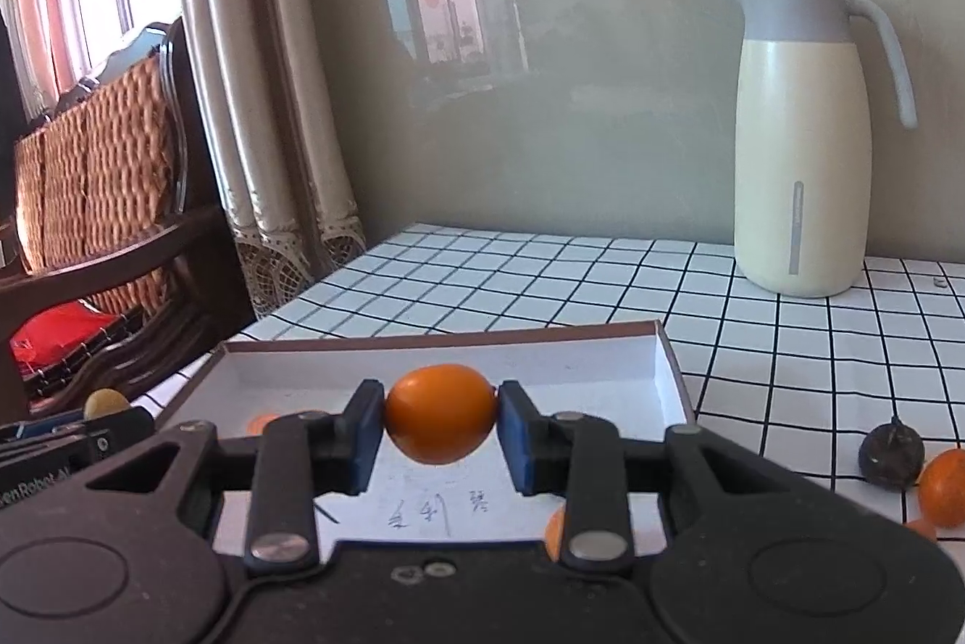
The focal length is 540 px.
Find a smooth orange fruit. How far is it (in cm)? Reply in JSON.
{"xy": [440, 408], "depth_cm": 12.4}
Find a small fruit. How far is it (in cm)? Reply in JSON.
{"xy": [882, 451], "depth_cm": 20.4}
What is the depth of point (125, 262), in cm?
67.4
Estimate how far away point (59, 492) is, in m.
0.057
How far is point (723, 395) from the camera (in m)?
0.318
